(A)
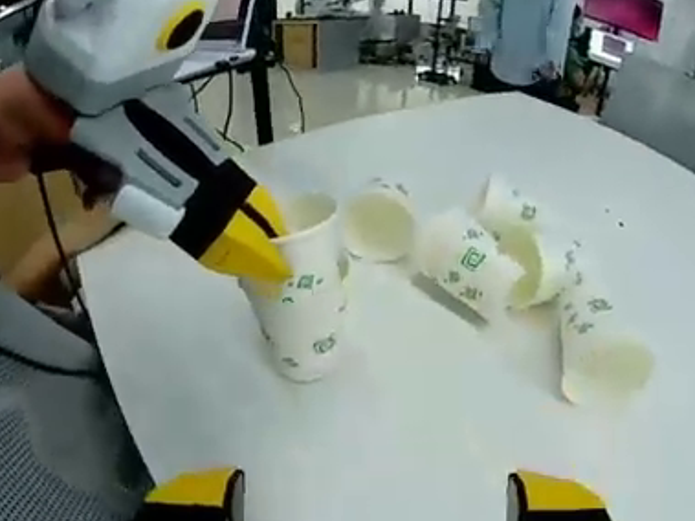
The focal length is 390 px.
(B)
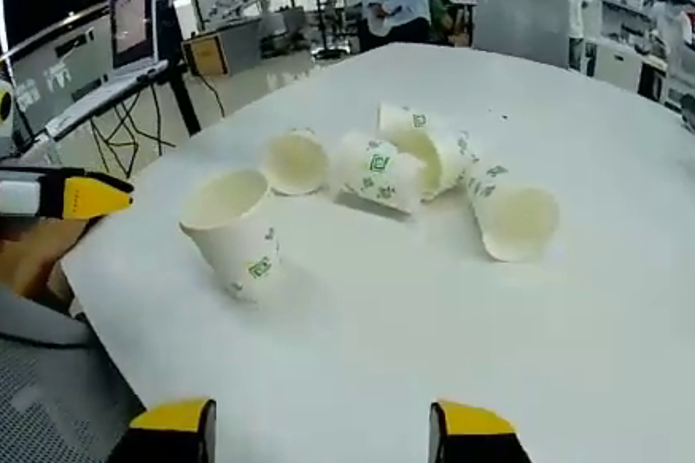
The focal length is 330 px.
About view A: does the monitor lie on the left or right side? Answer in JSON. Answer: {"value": "right"}
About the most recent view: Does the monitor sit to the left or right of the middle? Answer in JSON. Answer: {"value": "left"}
